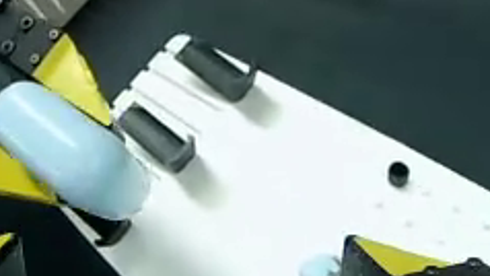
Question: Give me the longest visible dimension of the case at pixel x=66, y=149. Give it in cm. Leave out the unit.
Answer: 5.8

